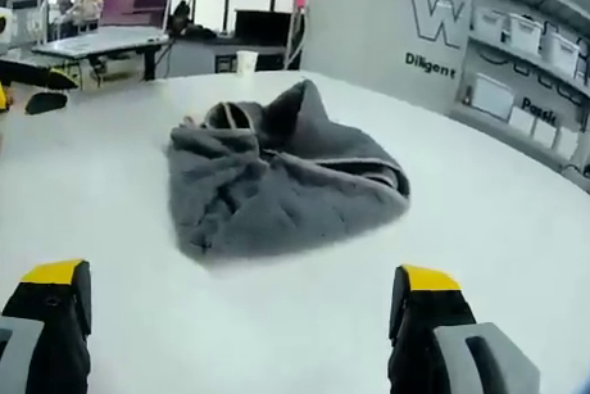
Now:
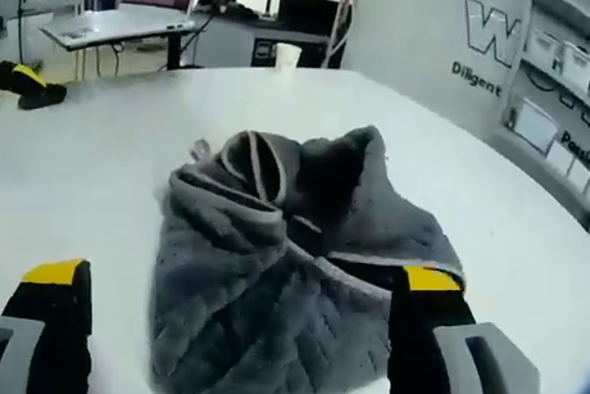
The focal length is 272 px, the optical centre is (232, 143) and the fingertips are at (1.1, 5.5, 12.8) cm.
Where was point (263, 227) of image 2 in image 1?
[241, 138]
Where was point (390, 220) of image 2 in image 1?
[330, 134]
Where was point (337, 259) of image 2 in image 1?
[295, 154]
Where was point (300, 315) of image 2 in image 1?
[277, 188]
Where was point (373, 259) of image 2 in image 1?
[322, 160]
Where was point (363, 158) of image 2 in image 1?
[303, 95]
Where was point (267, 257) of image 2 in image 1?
[247, 156]
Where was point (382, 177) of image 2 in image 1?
[321, 110]
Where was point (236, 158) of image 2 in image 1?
[216, 122]
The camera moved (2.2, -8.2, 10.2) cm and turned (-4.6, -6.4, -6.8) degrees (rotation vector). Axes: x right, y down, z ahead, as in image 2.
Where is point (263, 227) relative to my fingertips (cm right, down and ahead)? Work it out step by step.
Match in image 1: (241, 138)
Lens distortion: small
Without the rotation = (241, 138) rotated by (4.6, 6.4, 6.8) degrees = (274, 119)
Disparity in y = 119 − 227 = -108 px
Pixels from centre = 119 − 143 = -24 px
Depth = (focal length × move down − pixels from centre × move ahead) / disparity = (272 × (-8.2) − (-24) × 10.2) / (-108) = (-2230.4 − (-244.8)) / (-108) = -1985.6 / (-108) = 18.4 cm
Right of the camera ≈ 2.2 cm
Down from the camera ≈ 5.8 cm
From the fingertips = (right, down, depth) − fingertips = (2.2, 5.8, 18.4) − (1.1, 5.5, 12.8) = (1.1, 0.3, 5.6) cm
Would the fingertips close on that exact spot? no
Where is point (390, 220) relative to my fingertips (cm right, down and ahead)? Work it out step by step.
Match in image 1: (330, 134)
Lens distortion: too large to triangulate
Depth ≈ 18.5 cm
Right of the camera ≈ 12.6 cm
Down from the camera ≈ 6.1 cm
From the fingertips = (right, down, depth) − fingertips = (12.6, 6.1, 18.5) − (1.1, 5.5, 12.8) = (11.5, 0.6, 5.7) cm
Would the fingertips close on that exact spot? no
